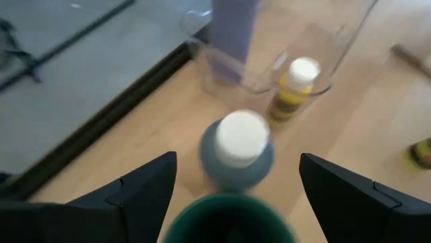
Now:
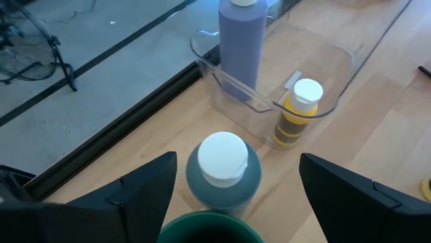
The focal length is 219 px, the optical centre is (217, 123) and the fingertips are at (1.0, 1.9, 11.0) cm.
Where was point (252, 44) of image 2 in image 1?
[246, 23]
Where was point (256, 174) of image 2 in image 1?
[270, 153]
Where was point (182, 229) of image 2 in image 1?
[195, 214]
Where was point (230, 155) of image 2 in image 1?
[249, 135]
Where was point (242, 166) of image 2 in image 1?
[260, 145]
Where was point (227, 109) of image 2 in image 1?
[219, 92]
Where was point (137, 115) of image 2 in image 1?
[126, 102]
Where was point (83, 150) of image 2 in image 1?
[68, 144]
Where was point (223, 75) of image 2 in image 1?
[217, 56]
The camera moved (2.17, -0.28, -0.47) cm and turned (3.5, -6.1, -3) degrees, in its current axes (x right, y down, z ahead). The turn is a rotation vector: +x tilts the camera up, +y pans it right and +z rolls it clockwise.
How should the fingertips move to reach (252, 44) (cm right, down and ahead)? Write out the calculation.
Same point in image 1: (246, 23)
Lens distortion: small
Corrected for the turn = (246, 23) rotated by (-3.5, 6.1, 3) degrees = (274, 39)
Parallax in x = 274 − 252 = 22 px
Pixels from centre = 274 − 217 = 57 px
Depth = (focal length × move right − pixels from centre × move ahead) / parallax = (219 × 2.17 − 57 × (-0.47)) / 22 = (475.23 − (-26.79)) / 22 = 502.02 / 22 = 22.8 cm
Right of the camera = (x − centre x) × depth / focal length = (252 − 217) × 22.8 / 219 = 3.6 cm
Down from the camera = (y − centre y) × depth / focal length = (44 − 123) × 22.8 / 219 = -8.2 cm
From the fingertips = (right, down, depth) − fingertips = (3.6, -8.2, 22.8) − (1.0, 1.9, 11.0) = (2.6, -10.1, 11.8) cm
Between the fingers? no
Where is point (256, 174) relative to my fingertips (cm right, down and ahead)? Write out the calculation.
Same point in image 1: (270, 153)
Lens distortion: small
Corrected for the turn = (270, 153) rotated by (-3.5, 6.1, 3) degrees = (294, 171)
Parallax in x = 294 − 256 = 38 px
Pixels from centre = 294 − 217 = 77 px
Depth = (focal length × move right − pixels from centre × move ahead) / parallax = (219 × 2.17 − 77 × (-0.47)) / 38 = (475.23 − (-36.19)) / 38 = 511.42 / 38 = 13.5 cm
Right of the camera = (x − centre x) × depth / focal length = (256 − 217) × 13.5 / 219 = 2.4 cm
Down from the camera = (y − centre y) × depth / focal length = (174 − 123) × 13.5 / 219 = 3.1 cm
From the fingertips = (right, down, depth) − fingertips = (2.4, 3.1, 13.5) − (1.0, 1.9, 11.0) = (1.4, 1.2, 2.5) cm
Between the fingers? no
